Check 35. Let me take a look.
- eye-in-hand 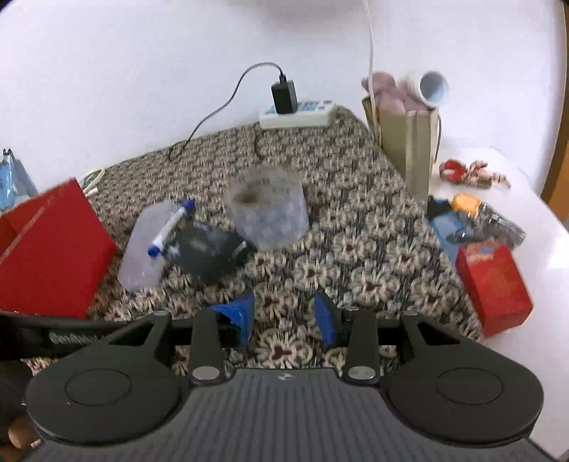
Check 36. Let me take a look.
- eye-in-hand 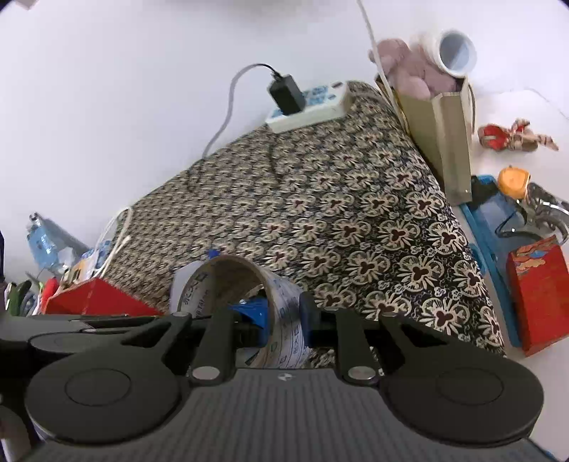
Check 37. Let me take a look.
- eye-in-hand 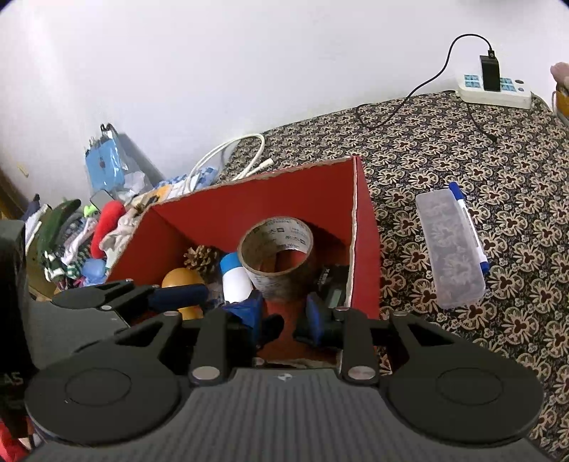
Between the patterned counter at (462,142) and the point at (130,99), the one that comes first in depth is the patterned counter at (462,142).
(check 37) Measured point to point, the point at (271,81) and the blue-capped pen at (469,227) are 20.2 inches apart.
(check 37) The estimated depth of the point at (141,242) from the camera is 12.5 inches.
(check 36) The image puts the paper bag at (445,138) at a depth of 11.2 inches.
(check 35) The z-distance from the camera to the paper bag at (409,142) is 14.6 inches.
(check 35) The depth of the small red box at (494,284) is 10.2 inches.
